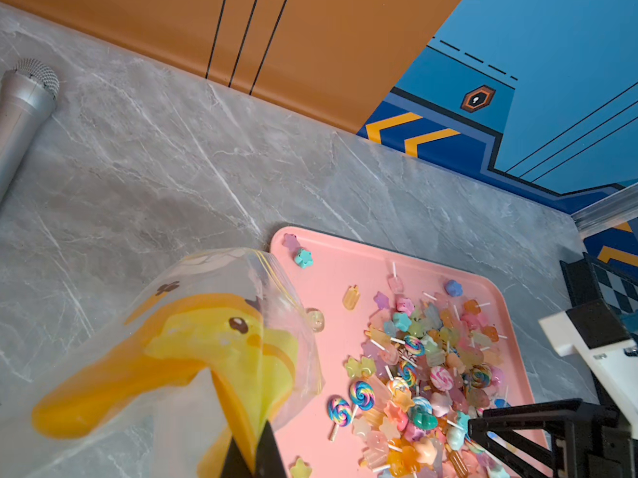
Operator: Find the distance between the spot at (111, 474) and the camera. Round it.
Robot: 0.22 metres
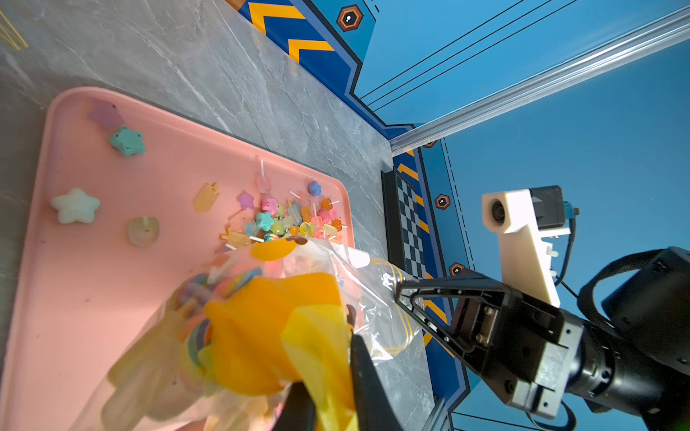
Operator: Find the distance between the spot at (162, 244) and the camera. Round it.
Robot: 0.21 metres
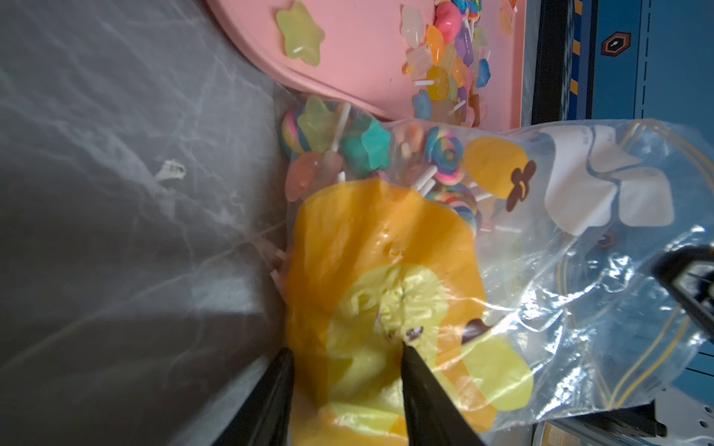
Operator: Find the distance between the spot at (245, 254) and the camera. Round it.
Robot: 0.10 metres
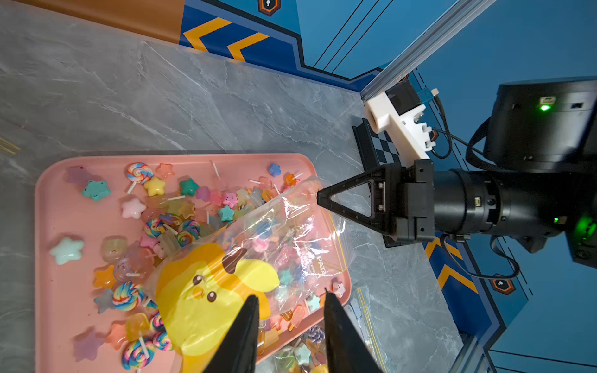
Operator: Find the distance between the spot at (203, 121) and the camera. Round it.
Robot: 0.35 metres
